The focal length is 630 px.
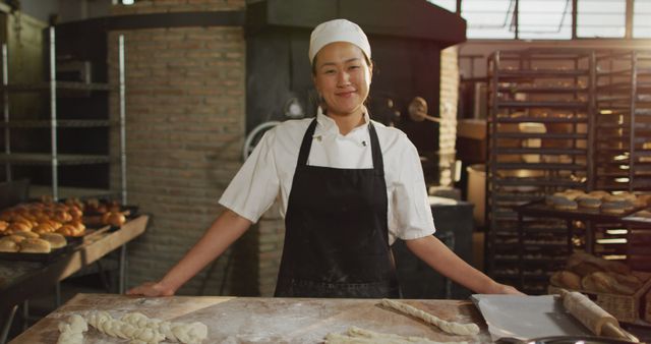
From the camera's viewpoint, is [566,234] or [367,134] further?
[566,234]

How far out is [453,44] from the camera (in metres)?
6.95

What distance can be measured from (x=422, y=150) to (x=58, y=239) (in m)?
4.36

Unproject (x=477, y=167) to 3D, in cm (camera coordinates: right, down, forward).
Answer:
(218, -7, 905)

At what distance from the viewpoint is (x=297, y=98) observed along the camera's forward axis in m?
5.86

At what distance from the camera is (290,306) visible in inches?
71.4

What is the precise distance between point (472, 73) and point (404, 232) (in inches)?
433

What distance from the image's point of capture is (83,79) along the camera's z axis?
20.9ft

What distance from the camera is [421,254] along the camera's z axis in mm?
2158

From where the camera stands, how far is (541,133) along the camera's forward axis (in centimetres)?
561

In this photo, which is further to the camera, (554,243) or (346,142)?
(554,243)

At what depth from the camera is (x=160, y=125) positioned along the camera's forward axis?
598 centimetres

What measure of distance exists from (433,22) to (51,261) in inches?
177

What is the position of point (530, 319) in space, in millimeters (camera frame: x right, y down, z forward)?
(541, 388, 1671)

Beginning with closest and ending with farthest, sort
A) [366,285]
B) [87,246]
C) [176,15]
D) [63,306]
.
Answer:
[63,306] → [366,285] → [87,246] → [176,15]

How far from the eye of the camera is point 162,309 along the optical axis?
1805mm

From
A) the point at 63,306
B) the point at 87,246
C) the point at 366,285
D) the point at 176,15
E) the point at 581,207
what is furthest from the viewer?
the point at 176,15

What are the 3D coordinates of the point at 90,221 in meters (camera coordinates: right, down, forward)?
(-1.58, 0.33, 4.24)

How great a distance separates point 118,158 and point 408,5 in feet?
10.1

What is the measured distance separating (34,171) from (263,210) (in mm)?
5625

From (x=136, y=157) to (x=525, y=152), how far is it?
12.0 feet

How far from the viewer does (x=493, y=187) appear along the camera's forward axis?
577cm
